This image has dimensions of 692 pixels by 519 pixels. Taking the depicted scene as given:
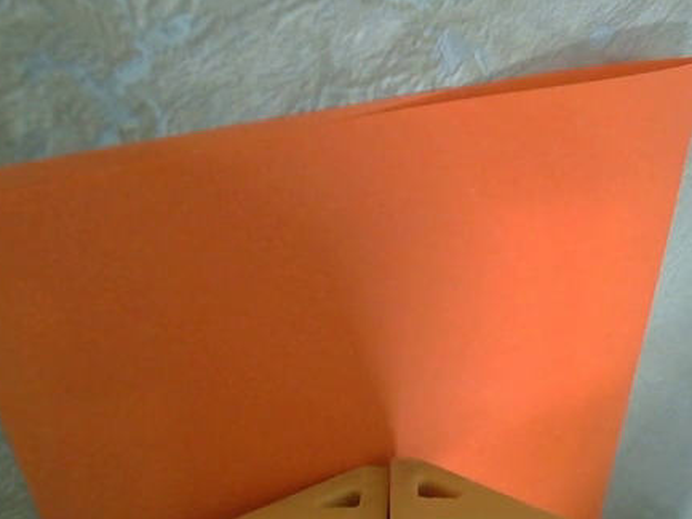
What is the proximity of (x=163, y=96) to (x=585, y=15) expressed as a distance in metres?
0.056

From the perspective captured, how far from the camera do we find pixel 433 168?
74 millimetres

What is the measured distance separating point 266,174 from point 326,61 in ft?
0.043

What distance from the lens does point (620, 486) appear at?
0.144 meters

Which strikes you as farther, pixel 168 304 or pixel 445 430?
pixel 445 430

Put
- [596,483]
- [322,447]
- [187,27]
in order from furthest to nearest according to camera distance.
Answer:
[596,483] > [322,447] > [187,27]

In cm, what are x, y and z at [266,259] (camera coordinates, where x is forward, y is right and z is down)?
(6.6, -0.8, 0.0)

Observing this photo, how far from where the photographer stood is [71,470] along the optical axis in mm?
63

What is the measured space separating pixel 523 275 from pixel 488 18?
37 millimetres

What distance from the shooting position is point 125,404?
0.064 meters

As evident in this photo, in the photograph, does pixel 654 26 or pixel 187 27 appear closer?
pixel 187 27

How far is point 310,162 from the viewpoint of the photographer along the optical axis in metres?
0.064

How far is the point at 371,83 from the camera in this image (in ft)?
0.219

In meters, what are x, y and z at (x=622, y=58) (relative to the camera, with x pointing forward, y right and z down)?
(0.087, 0.040, -0.029)

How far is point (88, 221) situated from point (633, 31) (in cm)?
7.6

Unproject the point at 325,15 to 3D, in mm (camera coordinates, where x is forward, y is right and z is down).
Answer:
(61, -2, -24)

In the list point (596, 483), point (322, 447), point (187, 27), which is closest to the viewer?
point (187, 27)

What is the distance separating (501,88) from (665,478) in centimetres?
13.0

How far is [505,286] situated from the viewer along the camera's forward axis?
0.090m

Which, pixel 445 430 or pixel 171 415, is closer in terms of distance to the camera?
pixel 171 415

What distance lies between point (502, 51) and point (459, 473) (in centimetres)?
6.7

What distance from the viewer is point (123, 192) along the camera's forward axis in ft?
0.182

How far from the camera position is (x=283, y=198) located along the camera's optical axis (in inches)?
2.53
